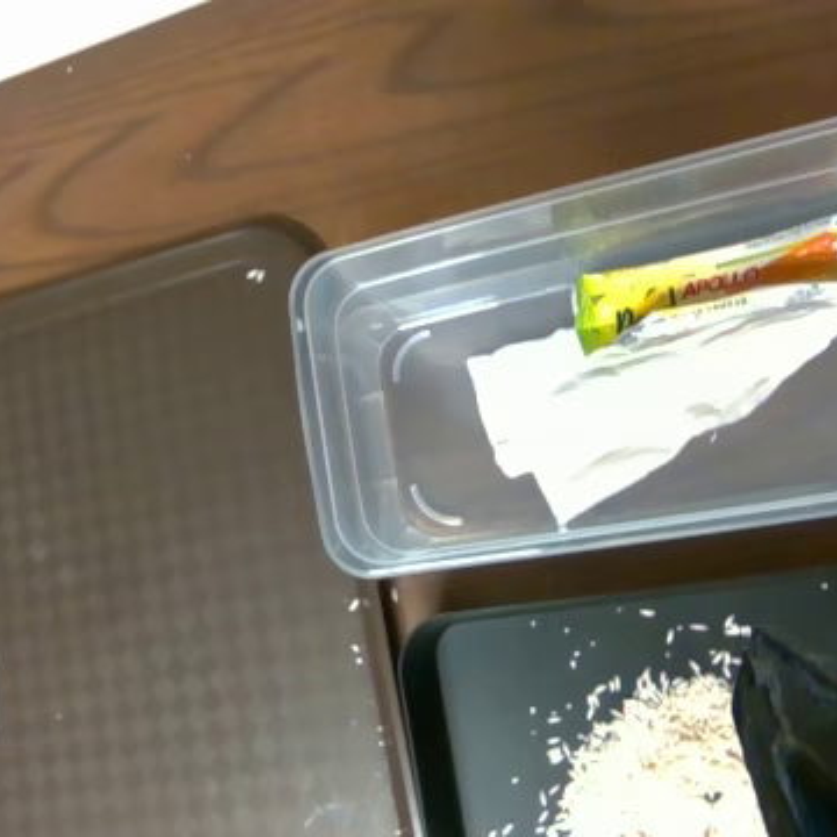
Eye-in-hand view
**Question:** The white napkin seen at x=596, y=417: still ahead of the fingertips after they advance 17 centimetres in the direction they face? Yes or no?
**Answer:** Yes

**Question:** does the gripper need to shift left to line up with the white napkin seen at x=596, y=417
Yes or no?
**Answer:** No

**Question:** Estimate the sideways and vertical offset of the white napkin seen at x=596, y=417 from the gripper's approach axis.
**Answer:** Right: 10.9 centimetres, down: 7.3 centimetres

